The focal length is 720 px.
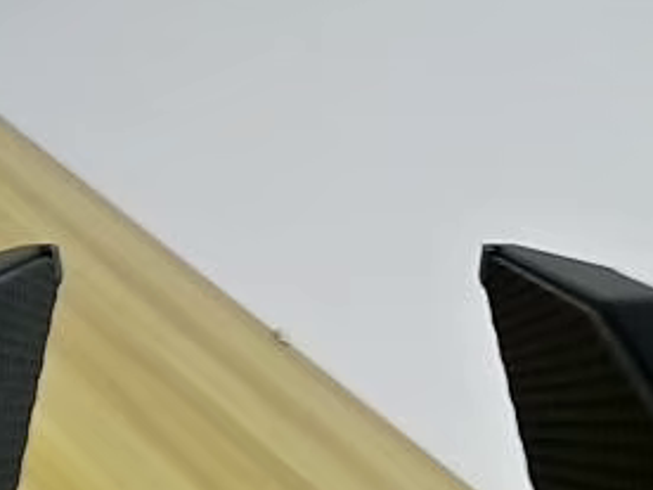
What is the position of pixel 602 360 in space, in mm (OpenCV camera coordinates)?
(26, 11, 73)

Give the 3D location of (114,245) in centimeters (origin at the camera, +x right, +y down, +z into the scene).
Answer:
(-21.3, 0.0, 71.0)

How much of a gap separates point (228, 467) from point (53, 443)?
13.3 centimetres

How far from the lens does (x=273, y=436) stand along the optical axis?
1.863 ft

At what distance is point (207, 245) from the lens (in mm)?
761

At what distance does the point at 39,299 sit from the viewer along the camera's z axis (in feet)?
0.312

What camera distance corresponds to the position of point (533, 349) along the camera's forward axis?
0.090 m

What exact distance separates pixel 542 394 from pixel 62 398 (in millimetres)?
404

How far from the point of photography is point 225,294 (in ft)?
2.514

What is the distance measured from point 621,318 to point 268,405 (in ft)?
1.803

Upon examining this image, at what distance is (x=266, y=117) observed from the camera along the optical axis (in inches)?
28.92

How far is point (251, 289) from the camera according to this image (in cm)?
74.9

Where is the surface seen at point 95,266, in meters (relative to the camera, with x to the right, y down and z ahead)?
(-0.206, 0.019, 0.631)

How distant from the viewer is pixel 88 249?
2.150 ft

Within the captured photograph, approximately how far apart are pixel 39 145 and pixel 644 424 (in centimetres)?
85.4

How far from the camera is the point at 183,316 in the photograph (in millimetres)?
660
